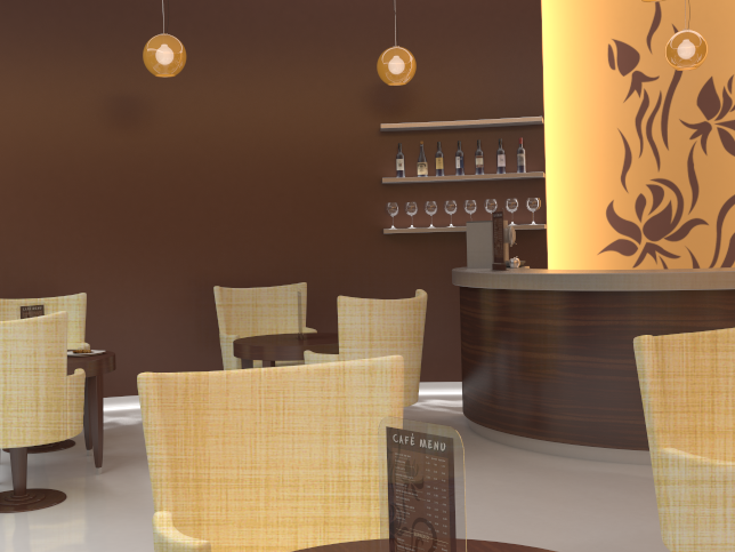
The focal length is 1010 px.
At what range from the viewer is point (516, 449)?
6364mm

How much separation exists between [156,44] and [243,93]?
5.72 ft

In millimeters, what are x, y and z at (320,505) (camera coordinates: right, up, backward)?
(-132, -635, -2809)

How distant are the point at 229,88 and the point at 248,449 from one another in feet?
19.9

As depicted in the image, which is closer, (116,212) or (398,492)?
(398,492)

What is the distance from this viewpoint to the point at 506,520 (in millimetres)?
4796

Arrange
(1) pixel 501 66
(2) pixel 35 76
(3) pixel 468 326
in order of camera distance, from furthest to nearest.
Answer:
(1) pixel 501 66
(2) pixel 35 76
(3) pixel 468 326

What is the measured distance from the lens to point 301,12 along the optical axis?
852cm

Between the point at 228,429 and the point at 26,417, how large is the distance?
260 centimetres

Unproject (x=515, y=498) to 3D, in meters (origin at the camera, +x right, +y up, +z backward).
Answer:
(0.75, -1.13, -5.19)

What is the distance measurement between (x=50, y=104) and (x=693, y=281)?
16.7 feet

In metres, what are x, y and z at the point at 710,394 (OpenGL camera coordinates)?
(1.16, -0.40, -3.50)

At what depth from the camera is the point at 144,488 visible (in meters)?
5.53

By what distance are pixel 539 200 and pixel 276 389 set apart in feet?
19.2

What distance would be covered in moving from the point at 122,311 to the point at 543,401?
3.72m

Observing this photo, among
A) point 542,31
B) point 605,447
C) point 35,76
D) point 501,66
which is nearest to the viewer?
point 605,447

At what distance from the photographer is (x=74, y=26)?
26.4 feet

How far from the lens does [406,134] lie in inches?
339

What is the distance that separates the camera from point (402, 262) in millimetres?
8642

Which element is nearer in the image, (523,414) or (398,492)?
(398,492)

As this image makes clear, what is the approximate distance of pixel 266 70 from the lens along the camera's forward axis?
8.49 m

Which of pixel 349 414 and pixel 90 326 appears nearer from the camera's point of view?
pixel 349 414

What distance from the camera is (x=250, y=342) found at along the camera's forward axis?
21.8 ft
